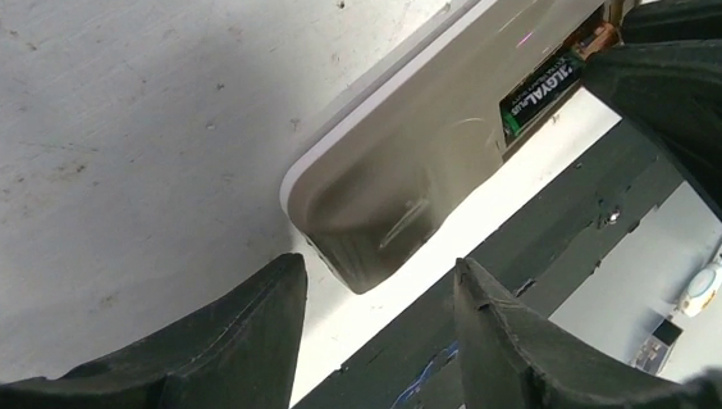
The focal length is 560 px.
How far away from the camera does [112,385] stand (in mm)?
62

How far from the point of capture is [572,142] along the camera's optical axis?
235 millimetres

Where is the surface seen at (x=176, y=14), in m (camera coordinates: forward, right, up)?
(0.101, -0.033, 0.034)

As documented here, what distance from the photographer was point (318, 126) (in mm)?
136

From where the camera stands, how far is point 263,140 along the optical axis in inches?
5.04

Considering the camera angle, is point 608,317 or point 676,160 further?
point 608,317

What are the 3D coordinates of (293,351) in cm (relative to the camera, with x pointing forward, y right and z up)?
(13.6, -1.6, -3.6)

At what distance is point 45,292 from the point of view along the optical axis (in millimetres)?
113

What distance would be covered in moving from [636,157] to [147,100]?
0.27 m

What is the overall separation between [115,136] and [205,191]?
0.03 meters

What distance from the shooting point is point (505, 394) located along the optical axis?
0.252ft

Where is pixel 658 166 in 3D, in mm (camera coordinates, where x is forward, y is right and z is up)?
(327, 183, 24)

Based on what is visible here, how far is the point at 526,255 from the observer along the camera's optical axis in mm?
267

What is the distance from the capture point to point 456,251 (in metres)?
0.22

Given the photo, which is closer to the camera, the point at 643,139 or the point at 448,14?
the point at 448,14

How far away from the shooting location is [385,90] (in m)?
0.14

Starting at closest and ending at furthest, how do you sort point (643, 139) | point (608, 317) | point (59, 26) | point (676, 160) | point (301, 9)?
point (59, 26) → point (301, 9) → point (676, 160) → point (643, 139) → point (608, 317)

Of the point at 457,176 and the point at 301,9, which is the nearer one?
the point at 301,9

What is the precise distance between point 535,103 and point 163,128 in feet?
0.32

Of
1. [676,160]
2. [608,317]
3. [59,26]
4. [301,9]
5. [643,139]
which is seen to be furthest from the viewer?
[608,317]

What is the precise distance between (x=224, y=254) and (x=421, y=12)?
0.255ft

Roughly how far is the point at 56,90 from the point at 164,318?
0.207ft

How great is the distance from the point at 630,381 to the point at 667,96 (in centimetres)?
8.7
